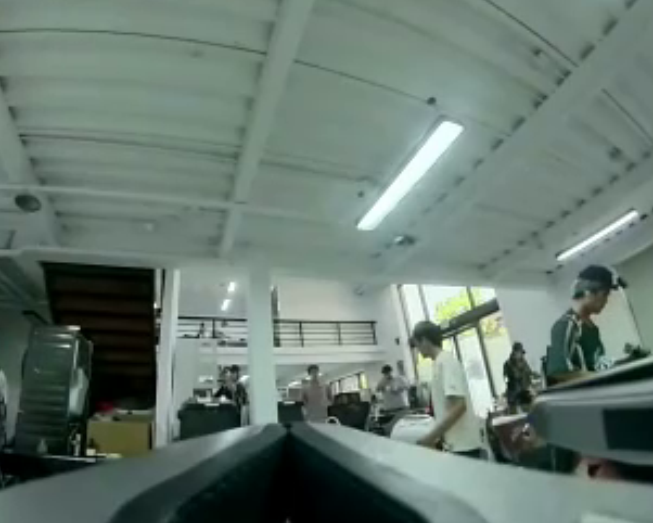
proximity winner the surface at (408,40) vs the surface at (330,137) ... the surface at (408,40)
the surface at (541,233) camera depth ... 3.92 metres
larger camera distance the surface at (239,122) or the surface at (428,3) ... the surface at (239,122)
the surface at (46,161) distance from lens ... 1.80 metres
d(the surface at (330,137), the surface at (428,3)) ... 1.03 metres
the surface at (374,103) camera range ... 1.95 metres
Distance (the surface at (408,40), the surface at (46,161)) ... 2.53 metres
